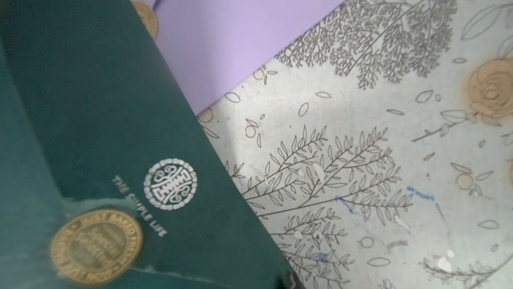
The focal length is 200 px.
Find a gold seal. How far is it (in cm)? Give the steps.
Location: (96, 245)
Edge pixels: (79, 216), (116, 277)
Apparent size = √((116 − 79)² + (277 − 216)²) = 71 px
True size ≈ 2.3 cm
Depth = focal length × true size / apparent size = 200 × 2.3 / 71 = 6.5 cm
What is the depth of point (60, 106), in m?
0.08
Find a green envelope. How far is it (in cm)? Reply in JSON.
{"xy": [96, 116], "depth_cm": 8.1}
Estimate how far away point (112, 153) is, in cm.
7.9
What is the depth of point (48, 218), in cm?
6.4
